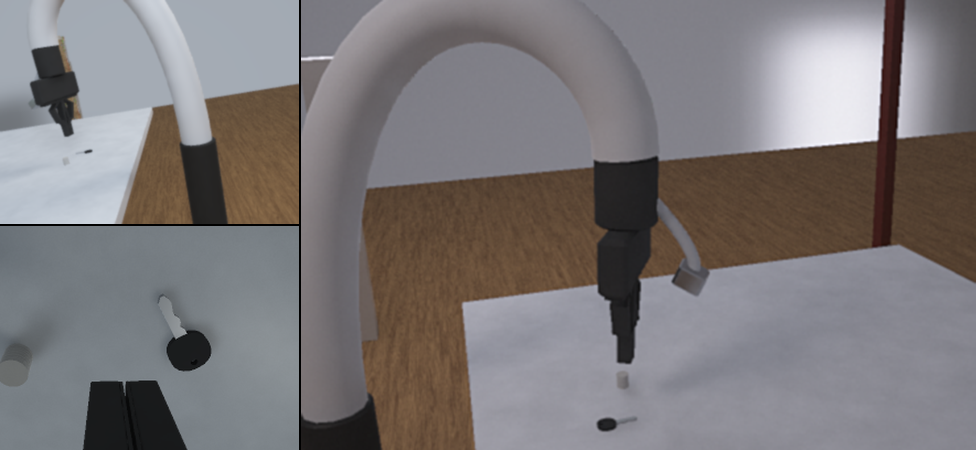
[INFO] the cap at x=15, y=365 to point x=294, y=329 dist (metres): 0.150
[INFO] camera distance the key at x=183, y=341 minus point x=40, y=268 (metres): 0.029
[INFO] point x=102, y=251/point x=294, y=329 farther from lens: point x=294, y=329
